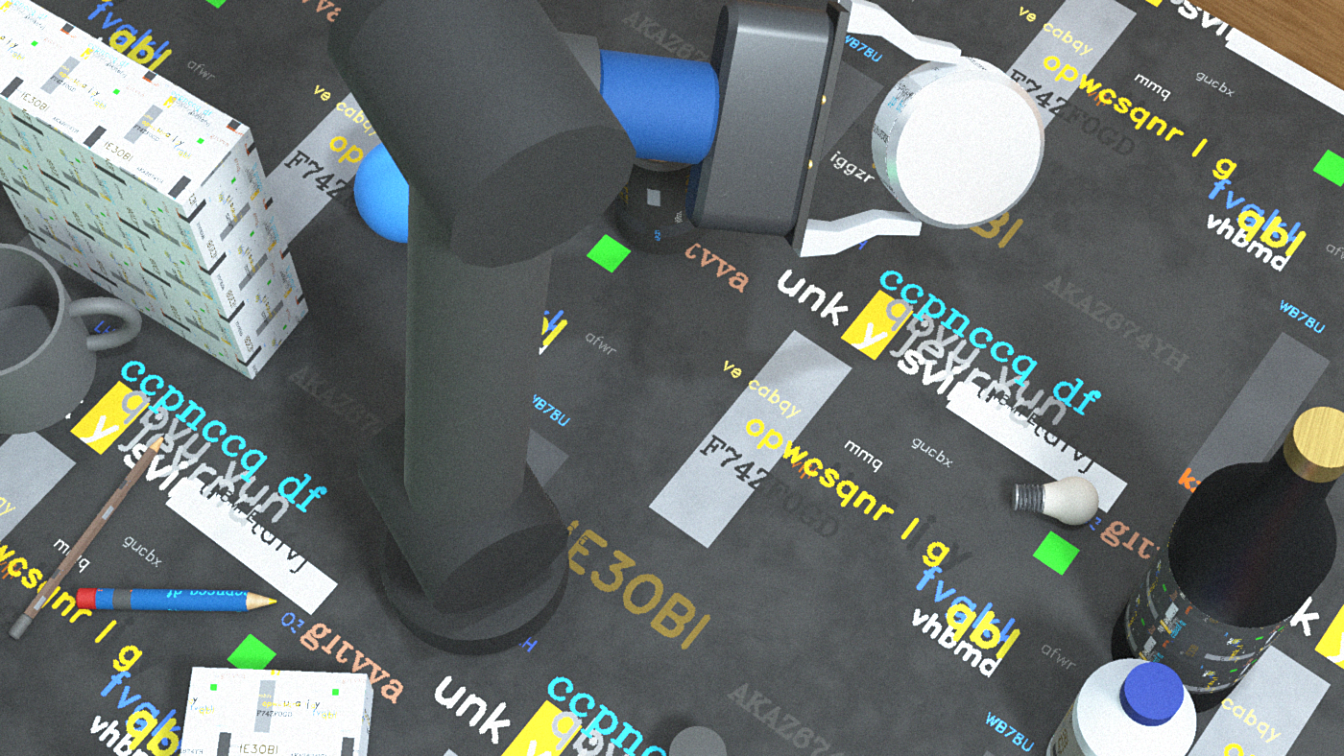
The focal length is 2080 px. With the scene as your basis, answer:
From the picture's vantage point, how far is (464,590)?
1110 millimetres

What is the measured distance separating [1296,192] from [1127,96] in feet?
0.413

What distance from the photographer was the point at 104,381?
127.5 cm

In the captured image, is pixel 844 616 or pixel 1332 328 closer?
pixel 844 616

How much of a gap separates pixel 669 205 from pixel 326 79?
0.272 m

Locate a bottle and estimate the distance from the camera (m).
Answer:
(1238, 563), 1.009 m

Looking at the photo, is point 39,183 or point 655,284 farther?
point 655,284

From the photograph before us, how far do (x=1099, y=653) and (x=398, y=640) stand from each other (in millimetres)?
406

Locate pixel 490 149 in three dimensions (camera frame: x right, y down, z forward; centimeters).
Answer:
(-6.8, -8.6, 77.8)

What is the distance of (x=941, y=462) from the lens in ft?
4.117

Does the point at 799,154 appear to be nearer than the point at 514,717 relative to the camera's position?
Yes

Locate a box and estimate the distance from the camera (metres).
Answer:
[143,189], 1.103 metres

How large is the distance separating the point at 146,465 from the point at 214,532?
0.061 metres

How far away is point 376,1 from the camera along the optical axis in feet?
3.227

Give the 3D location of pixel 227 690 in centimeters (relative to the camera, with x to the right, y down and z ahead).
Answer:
(-24.8, 17.4, 115.6)

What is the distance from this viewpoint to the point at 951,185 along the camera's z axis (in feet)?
3.497

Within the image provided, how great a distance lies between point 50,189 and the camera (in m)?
1.200

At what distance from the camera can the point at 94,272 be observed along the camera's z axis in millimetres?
1287

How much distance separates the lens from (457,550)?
3.545 ft
